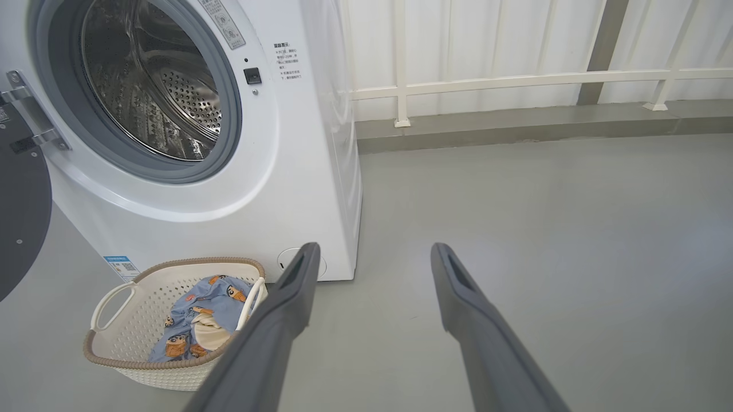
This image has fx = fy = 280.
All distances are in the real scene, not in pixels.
| Euclidean distance the point at [125, 217] to the point at [314, 33] | 0.484 m. |
| nearest to cam (the point at [442, 122]|the point at [314, 33]) | The point at [314, 33]. |
| the point at [121, 204] camera distance | 0.515 m. |
| the point at [59, 226] depth value | 0.980 m. |
| proximity winner the point at [125, 217] vs the point at [278, 123] | The point at [278, 123]. |
| distance camera to the point at [502, 237] | 0.693 m. |
| the point at [442, 122] to the point at [502, 237] straight line | 0.694 m. |
| line length the point at [278, 123] to the point at [59, 226] | 1.141 m. |
